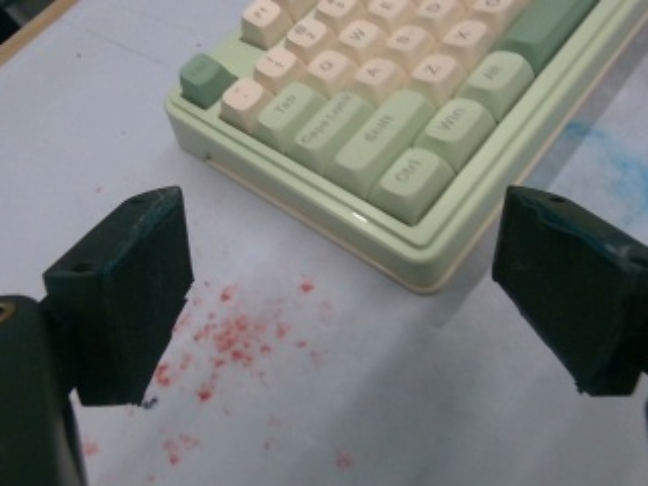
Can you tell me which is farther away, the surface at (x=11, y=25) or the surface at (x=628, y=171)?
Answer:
the surface at (x=11, y=25)
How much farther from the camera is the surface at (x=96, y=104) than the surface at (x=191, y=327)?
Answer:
about 102 mm
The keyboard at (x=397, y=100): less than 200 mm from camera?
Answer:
yes
